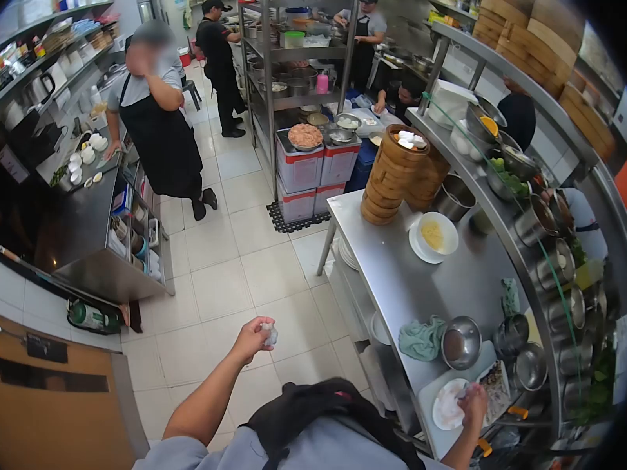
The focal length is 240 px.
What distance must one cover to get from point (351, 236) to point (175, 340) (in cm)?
132.6

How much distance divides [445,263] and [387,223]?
297 millimetres

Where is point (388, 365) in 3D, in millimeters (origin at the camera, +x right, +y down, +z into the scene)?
(347, 577, 929)

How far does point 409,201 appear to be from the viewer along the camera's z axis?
99.9 centimetres

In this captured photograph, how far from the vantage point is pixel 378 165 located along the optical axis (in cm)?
73.1

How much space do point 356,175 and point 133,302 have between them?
1847 millimetres

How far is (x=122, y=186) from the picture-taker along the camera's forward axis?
1032mm

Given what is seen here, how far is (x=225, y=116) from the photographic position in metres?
2.106

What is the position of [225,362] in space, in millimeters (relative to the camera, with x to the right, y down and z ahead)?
(-193, 286, 460)

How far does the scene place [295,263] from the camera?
5.546 feet

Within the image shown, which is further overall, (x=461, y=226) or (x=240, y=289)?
(x=240, y=289)

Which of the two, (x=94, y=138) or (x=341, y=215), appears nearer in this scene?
(x=341, y=215)

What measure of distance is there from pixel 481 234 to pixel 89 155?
2.279 m

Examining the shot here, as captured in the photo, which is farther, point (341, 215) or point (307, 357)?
point (307, 357)

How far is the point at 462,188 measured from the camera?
93.3 cm

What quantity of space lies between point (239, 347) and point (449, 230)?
84.6 cm

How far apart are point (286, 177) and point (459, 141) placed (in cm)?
109.9

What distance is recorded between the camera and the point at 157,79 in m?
0.799

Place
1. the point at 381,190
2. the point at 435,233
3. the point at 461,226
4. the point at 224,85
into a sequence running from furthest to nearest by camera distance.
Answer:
the point at 224,85 > the point at 461,226 > the point at 435,233 > the point at 381,190

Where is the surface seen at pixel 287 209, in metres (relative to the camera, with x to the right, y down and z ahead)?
(-0.180, -0.180, 1.681)

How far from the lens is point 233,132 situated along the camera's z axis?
2210 mm

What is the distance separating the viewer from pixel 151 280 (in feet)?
4.263

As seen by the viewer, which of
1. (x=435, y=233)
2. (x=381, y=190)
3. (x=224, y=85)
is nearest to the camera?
(x=381, y=190)
